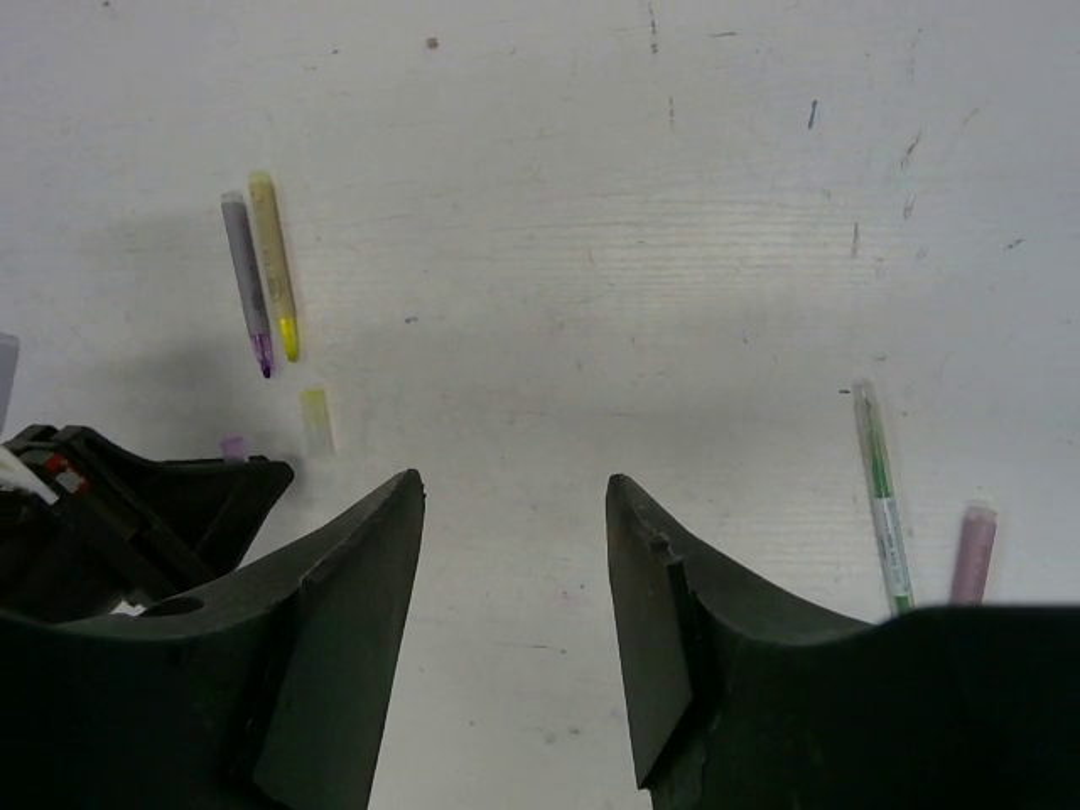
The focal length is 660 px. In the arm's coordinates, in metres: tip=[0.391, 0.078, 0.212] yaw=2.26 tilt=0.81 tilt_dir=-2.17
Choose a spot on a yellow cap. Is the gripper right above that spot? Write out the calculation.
Yellow cap: pixel (316, 419)
Spot straight below the gripper: (635, 404)
Error right in the image ≈ -0.185 m
Error up in the image ≈ -0.015 m
Image right, in the arm's axes = (cos(yaw), sin(yaw)) = (cos(2.26), sin(2.26)) = (-0.636, 0.772)
Image up, in the arm's axes = (-sin(yaw), cos(yaw)) = (-0.772, -0.636)
Move = error right × image right + error up × image up = -0.185 × (-0.636, 0.772) + (-0.015) × (-0.772, -0.636) = (0.129, -0.133) m
Target = tip + move = (0.391, 0.078) + (0.129, -0.133) = (0.520, -0.055) m
Distance to move = √(0.129² + (-0.133)²) = 0.185 m
Lined up (within 0.02 m)? 0.185 ≥ 0.02, so no
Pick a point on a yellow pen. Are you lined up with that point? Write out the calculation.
Yellow pen: pixel (275, 287)
Spot straight below the gripper: (635, 404)
Error right in the image ≈ -0.201 m
Error up in the image ≈ 0.059 m
Image right, in the arm's axes = (cos(yaw), sin(yaw)) = (cos(2.26), sin(2.26)) = (-0.636, 0.772)
Image up, in the arm's axes = (-sin(yaw), cos(yaw)) = (-0.772, -0.636)
Move = error right × image right + error up × image up = -0.201 × (-0.636, 0.772) + 0.059 × (-0.772, -0.636) = (0.082, -0.193) m
Target = tip + move = (0.391, 0.078) + (0.082, -0.193) = (0.473, -0.115) m
Distance to move = √(0.082² + (-0.193)²) = 0.210 m
Lined up (within 0.02 m)? 0.210 ≥ 0.02, so no
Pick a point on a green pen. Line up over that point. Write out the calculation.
Green pen: pixel (881, 498)
Spot straight below the gripper: (635, 404)
Error right in the image ≈ 0.118 m
Error up in the image ≈ -0.040 m
Image right, in the arm's axes = (cos(yaw), sin(yaw)) = (cos(2.26), sin(2.26)) = (-0.636, 0.772)
Image up, in the arm's axes = (-sin(yaw), cos(yaw)) = (-0.772, -0.636)
Move = error right × image right + error up × image up = 0.118 × (-0.636, 0.772) + (-0.040) × (-0.772, -0.636) = (-0.044, 0.117) m
Target = tip + move = (0.391, 0.078) + (-0.044, 0.117) = (0.347, 0.195) m
Distance to move = √((-0.044)² + 0.117²) = 0.125 m
Lined up already (within 0.02 m)? 0.125 ≥ 0.02, so no
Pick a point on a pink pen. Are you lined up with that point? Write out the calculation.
Pink pen: pixel (972, 554)
Spot straight below the gripper: (635, 404)
Error right in the image ≈ 0.159 m
Error up in the image ≈ -0.064 m
Image right, in the arm's axes = (cos(yaw), sin(yaw)) = (cos(2.26), sin(2.26)) = (-0.636, 0.772)
Image up, in the arm's axes = (-sin(yaw), cos(yaw)) = (-0.772, -0.636)
Move = error right × image right + error up × image up = 0.159 × (-0.636, 0.772) + (-0.064) × (-0.772, -0.636) = (-0.052, 0.163) m
Target = tip + move = (0.391, 0.078) + (-0.052, 0.163) = (0.339, 0.241) m
Distance to move = √((-0.052)² + 0.163²) = 0.171 m
Lined up (within 0.02 m)? 0.171 ≥ 0.02, so no
